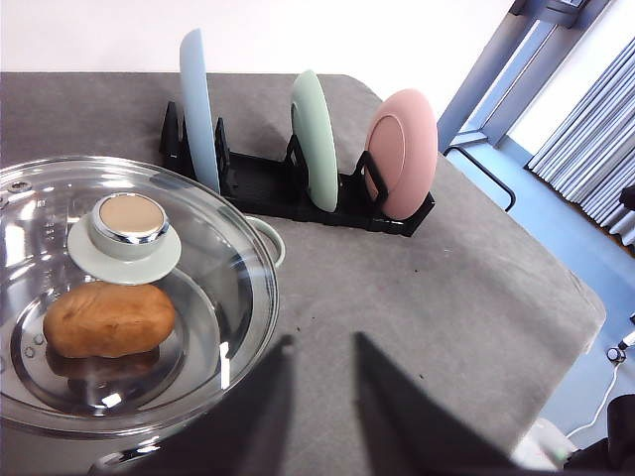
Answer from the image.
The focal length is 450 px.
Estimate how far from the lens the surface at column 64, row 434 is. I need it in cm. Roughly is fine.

About 25 centimeters.

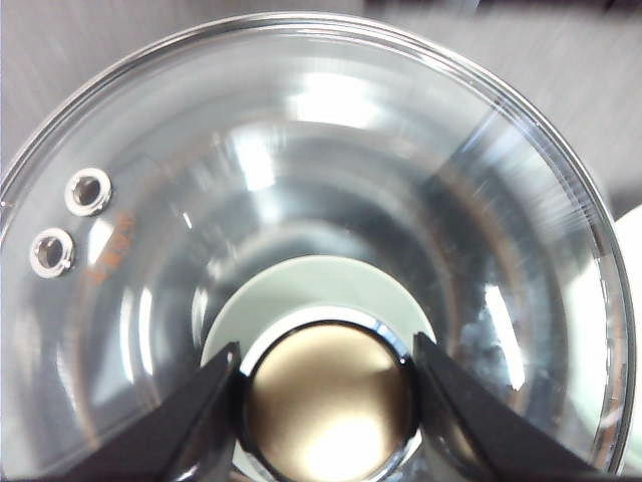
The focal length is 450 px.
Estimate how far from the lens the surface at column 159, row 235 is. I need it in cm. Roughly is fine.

About 21 centimeters.

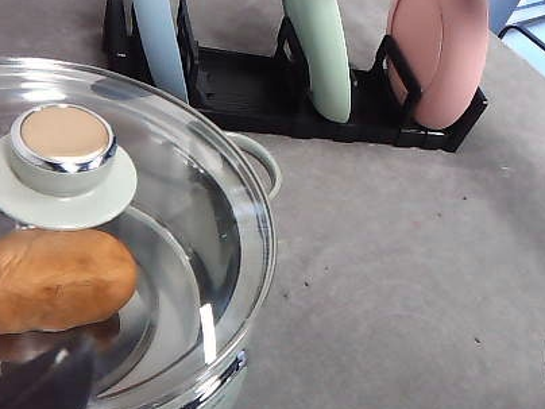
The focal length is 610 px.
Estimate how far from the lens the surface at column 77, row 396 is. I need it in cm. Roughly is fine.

About 11 centimeters.

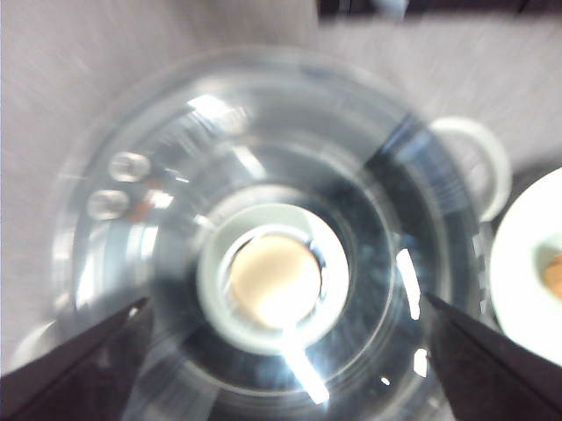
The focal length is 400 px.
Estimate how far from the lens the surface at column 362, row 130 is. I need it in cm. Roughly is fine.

About 24 centimeters.

